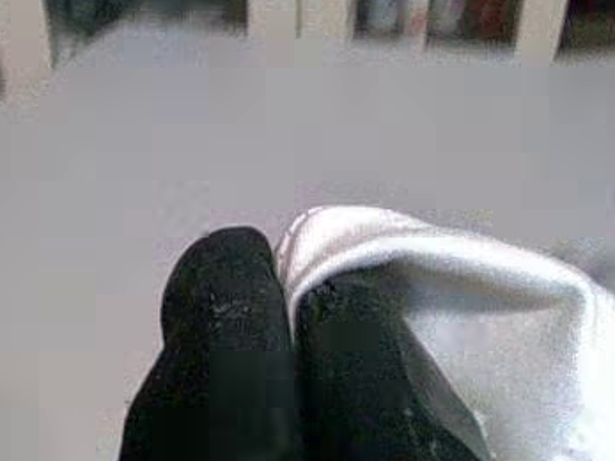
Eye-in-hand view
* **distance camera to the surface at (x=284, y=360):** 6.9 cm
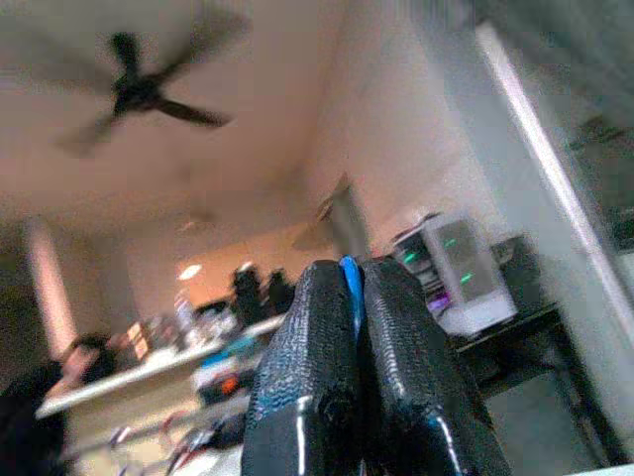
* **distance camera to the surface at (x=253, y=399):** 6.3 cm
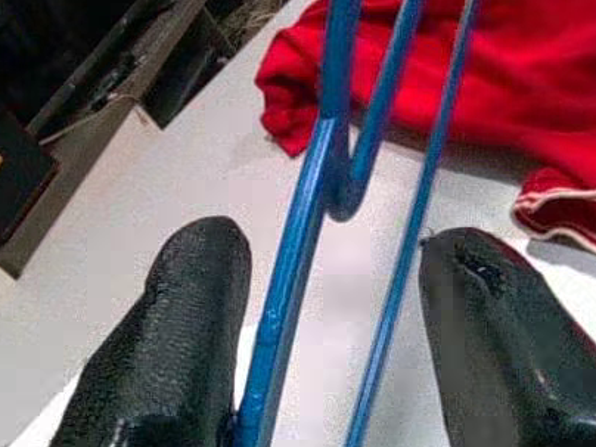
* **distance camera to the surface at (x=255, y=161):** 54.5 cm
